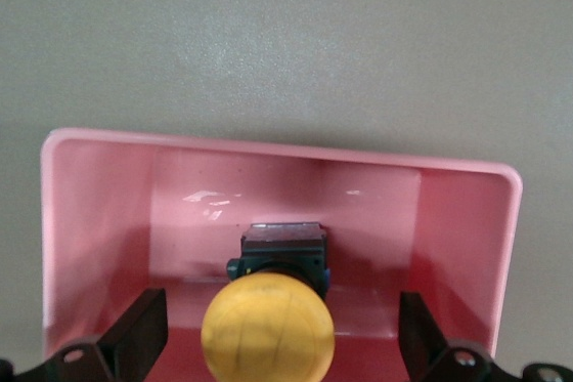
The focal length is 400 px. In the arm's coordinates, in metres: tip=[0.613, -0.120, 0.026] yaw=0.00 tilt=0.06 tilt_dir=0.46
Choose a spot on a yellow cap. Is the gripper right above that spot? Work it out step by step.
Yellow cap: at (267, 332)
Going straight down, the gripper lands at: (286, 301)
Offset right in the picture ≈ -0.004 m
Offset up in the picture ≈ 0.015 m, ignoring height (the point only appears below the landing spot because of the viewpoint)
Picture right, in the arm's axes = (cos(yaw), sin(yaw)) = (cos(0.00), sin(0.00)) = (1.000, 0.000)
Picture up, in the arm's axes = (-sin(yaw), cos(yaw)) = (0.000, 1.000)
Move = offset right × picture right + offset up × picture up = -0.004 × (1.000, 0.000) + 0.015 × (0.000, 1.000) = (-0.004, 0.015) m
New position = tip + move = (0.613, -0.120) + (-0.004, 0.015) = (0.609, -0.105) m
Length of the move = √((-0.004)² + 0.015²) = 0.016 m
Lined up (within 0.02 m)? 0.016 < 0.02, so yes
